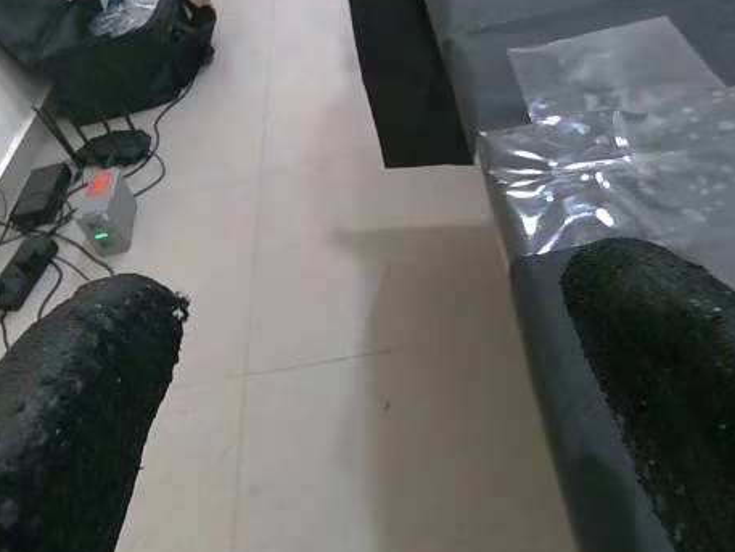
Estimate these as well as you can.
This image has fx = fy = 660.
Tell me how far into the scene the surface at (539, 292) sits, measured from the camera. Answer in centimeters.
About 16.9cm.
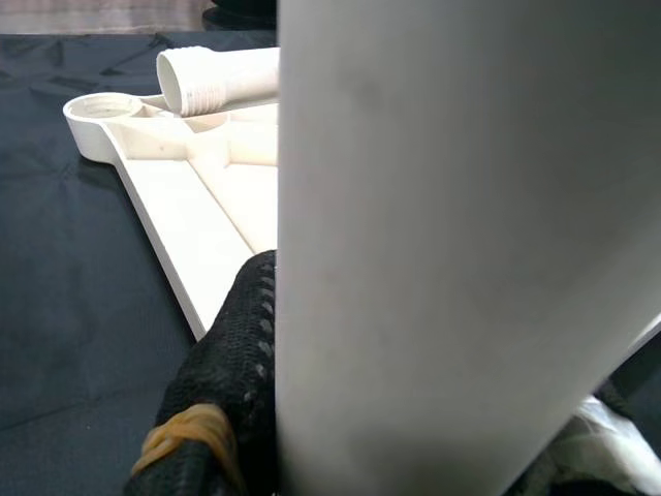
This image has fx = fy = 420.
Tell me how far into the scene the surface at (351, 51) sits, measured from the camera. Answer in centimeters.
About 6.5cm.
